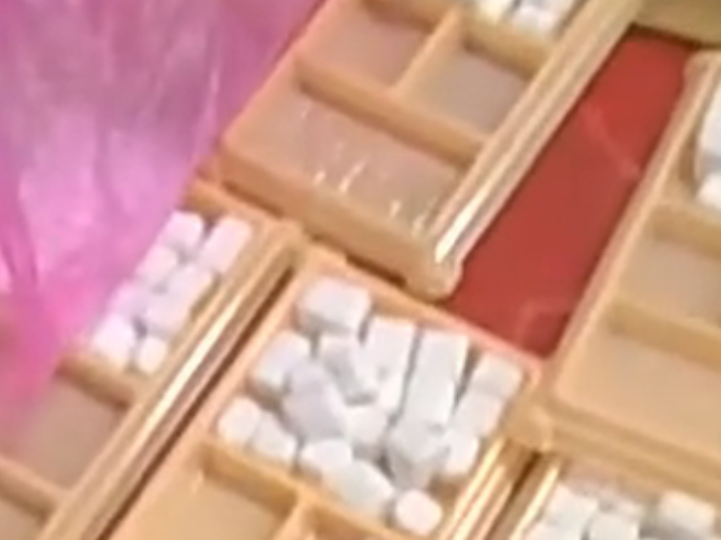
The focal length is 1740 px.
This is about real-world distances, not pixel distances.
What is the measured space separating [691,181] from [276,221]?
11.2 cm

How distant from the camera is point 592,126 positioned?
48.4 centimetres

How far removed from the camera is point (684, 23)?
490 mm

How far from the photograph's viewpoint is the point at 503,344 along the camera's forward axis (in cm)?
44.2

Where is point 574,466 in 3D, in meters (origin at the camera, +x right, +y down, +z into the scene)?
(0.052, 0.048, 0.425)

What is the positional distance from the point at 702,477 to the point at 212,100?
0.156 meters

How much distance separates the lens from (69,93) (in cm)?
43.9

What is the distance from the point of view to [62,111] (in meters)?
0.437

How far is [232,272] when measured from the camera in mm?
460

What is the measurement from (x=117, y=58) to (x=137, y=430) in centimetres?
9.4

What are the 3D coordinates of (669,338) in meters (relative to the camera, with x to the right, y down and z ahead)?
(0.077, 0.017, 0.430)

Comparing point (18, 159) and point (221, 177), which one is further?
point (221, 177)

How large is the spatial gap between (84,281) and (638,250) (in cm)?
14.0

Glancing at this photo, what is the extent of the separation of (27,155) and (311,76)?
3.57 inches

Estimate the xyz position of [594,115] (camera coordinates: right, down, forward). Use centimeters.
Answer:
(6.5, -4.3, 48.6)

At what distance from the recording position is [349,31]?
0.497 metres

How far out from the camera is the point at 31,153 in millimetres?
431

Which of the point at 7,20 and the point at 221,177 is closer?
the point at 7,20

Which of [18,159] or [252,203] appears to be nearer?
[18,159]

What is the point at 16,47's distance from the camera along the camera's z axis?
1.423ft

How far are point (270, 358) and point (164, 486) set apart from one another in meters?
0.041
